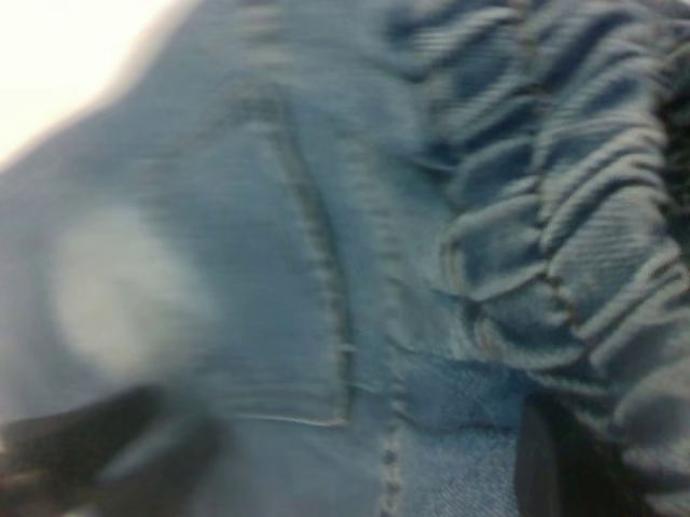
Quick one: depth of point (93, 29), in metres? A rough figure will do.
0.29 metres
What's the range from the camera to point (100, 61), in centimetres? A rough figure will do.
29 centimetres
